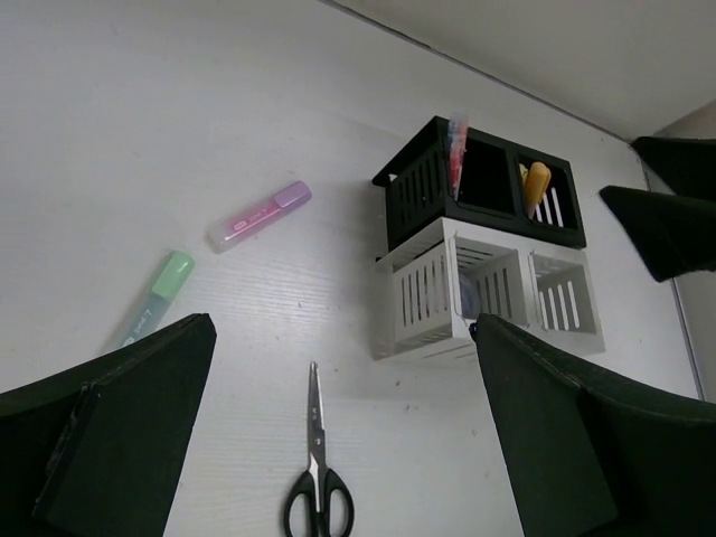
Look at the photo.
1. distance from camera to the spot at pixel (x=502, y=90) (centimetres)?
70.5 centimetres
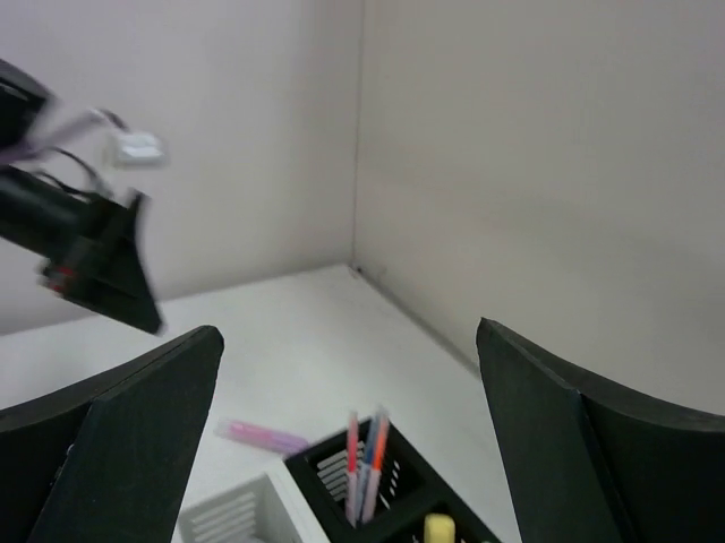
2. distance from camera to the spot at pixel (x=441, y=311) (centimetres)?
78.6 centimetres
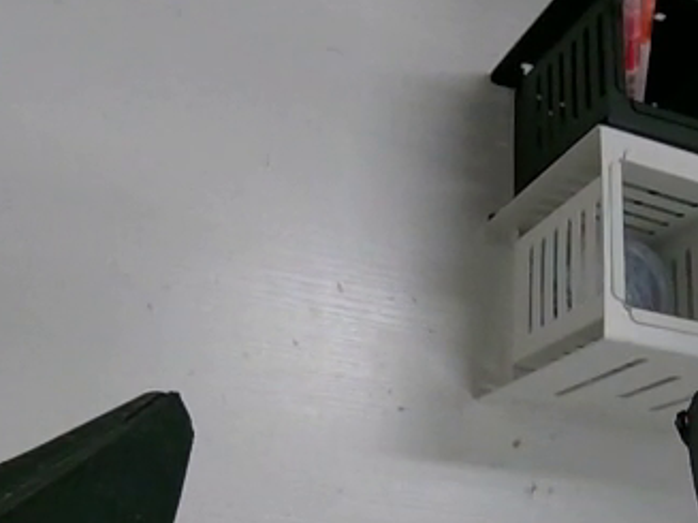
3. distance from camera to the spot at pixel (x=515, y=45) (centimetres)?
51.1 centimetres
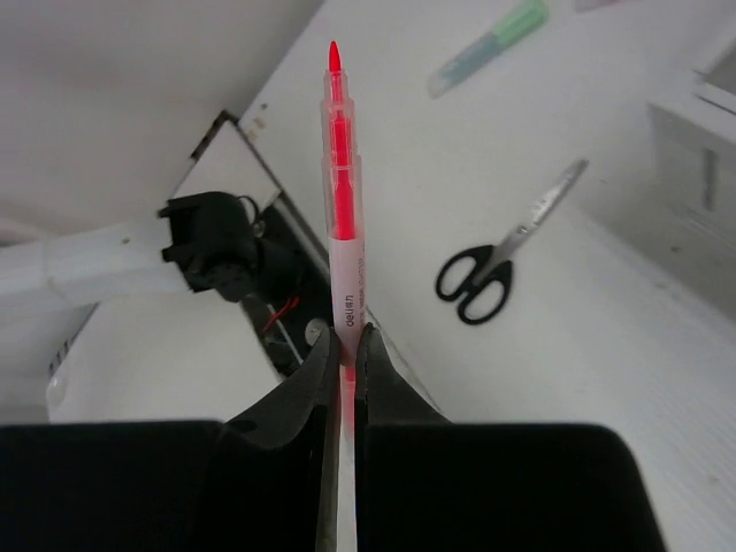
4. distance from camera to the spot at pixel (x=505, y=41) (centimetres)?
40.6 centimetres
